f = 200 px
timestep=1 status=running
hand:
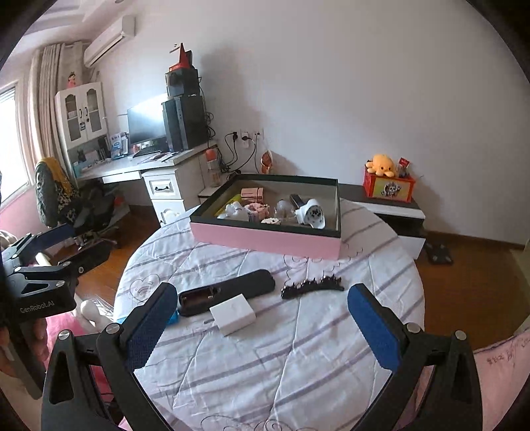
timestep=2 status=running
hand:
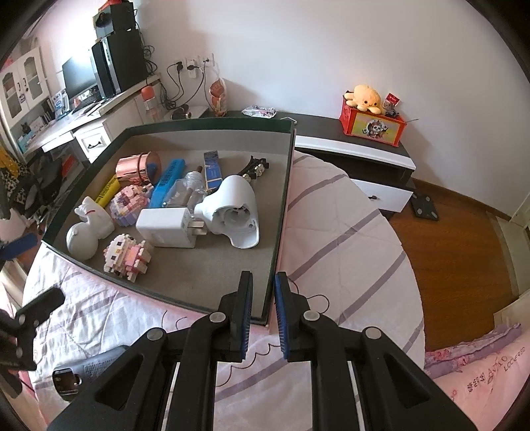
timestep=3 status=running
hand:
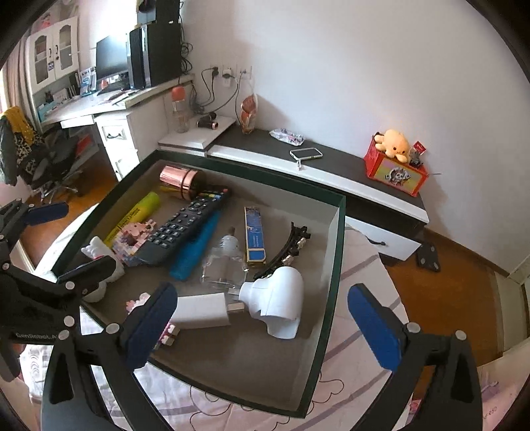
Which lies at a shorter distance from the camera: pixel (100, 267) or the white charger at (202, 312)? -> Pixel (100, 267), I think.
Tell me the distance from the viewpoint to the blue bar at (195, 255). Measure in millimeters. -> Around 209 millimeters.
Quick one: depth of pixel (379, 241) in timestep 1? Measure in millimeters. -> That's 349 millimeters.
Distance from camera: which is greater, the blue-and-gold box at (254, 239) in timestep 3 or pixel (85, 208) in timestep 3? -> That would be pixel (85, 208) in timestep 3.
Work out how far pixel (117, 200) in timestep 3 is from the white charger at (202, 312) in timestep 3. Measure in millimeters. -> 188 millimeters
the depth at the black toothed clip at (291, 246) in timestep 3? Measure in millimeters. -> Close to 229 millimeters.
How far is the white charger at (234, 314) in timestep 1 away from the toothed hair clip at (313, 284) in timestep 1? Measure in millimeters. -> ~120 millimeters
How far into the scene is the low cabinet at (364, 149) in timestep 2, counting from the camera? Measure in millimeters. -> Roughly 826 millimeters.
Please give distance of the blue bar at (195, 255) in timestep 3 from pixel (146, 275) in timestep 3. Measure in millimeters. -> Approximately 63 millimeters.
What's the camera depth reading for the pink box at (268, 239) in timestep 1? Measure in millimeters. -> 344 millimeters or so.
